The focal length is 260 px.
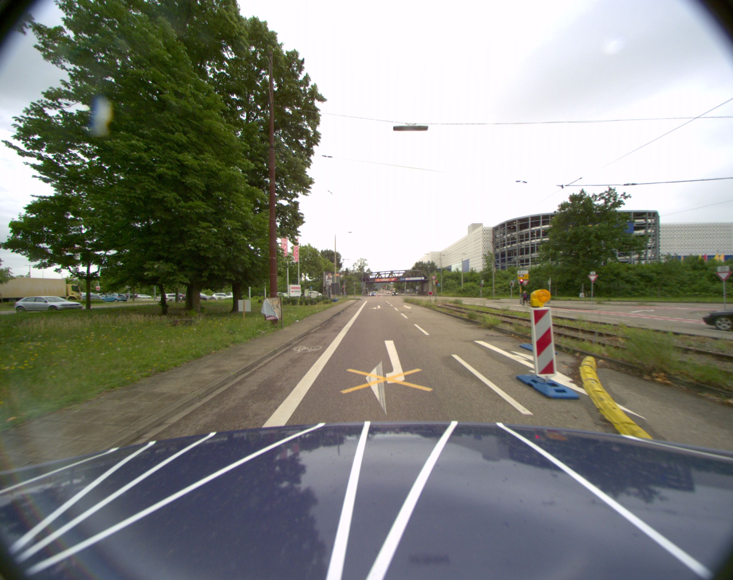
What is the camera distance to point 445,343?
26.8 feet

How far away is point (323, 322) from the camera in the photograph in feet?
46.2

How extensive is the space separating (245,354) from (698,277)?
73.8 metres

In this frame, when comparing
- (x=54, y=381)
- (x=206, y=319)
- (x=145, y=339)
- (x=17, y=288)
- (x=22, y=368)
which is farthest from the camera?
(x=17, y=288)

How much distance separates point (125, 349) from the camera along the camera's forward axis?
5.93m

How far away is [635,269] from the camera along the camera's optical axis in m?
52.9

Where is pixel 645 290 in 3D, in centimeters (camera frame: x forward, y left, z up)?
(4775, -5141, 37)

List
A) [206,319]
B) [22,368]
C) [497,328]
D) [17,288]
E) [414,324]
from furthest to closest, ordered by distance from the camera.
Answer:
[17,288]
[206,319]
[414,324]
[497,328]
[22,368]

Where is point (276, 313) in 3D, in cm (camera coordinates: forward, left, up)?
(1022, 364, -80)

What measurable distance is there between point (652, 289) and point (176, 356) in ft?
230

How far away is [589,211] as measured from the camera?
48536 mm

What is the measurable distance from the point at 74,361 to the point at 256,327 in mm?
4825

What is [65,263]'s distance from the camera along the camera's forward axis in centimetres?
1997

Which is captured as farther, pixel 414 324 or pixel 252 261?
pixel 252 261

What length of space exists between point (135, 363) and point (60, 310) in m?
26.1

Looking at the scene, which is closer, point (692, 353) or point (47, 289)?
point (692, 353)

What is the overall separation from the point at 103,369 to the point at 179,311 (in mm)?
19683

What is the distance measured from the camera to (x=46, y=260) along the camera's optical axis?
766 inches

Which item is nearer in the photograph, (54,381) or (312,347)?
(54,381)

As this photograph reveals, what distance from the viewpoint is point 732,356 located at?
654cm

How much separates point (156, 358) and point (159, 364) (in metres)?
0.45

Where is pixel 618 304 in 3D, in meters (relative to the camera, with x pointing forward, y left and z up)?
(30.55, -29.68, -1.32)

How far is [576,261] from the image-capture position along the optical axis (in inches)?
2132
